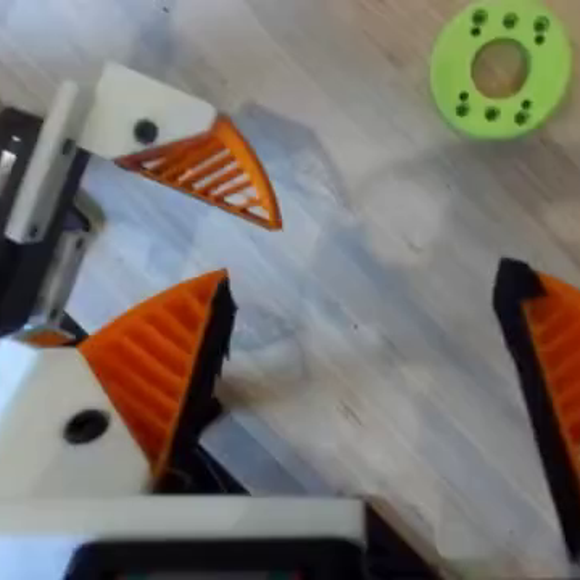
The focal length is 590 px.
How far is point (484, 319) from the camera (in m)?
0.42
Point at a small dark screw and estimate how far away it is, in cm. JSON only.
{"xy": [144, 129], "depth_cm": 25.4}
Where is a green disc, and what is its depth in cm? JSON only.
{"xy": [487, 118], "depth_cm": 38.6}
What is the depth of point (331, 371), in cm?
44.5
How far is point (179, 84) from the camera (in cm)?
42.4
